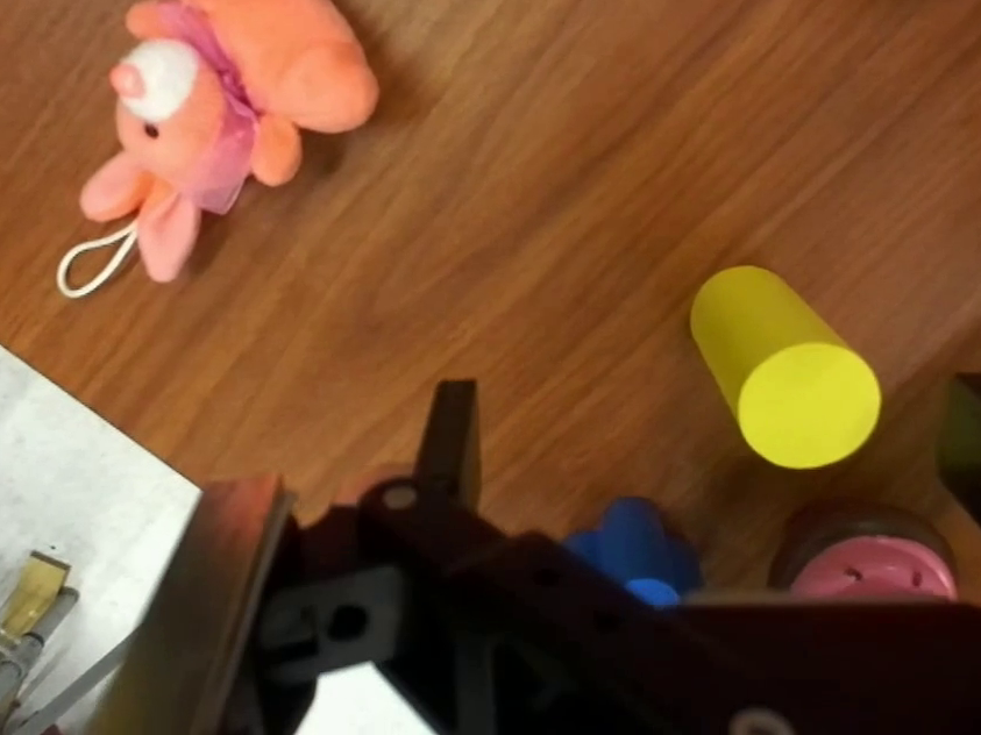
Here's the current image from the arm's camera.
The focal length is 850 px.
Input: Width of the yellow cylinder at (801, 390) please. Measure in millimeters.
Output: 28
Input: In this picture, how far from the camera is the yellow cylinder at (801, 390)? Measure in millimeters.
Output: 177
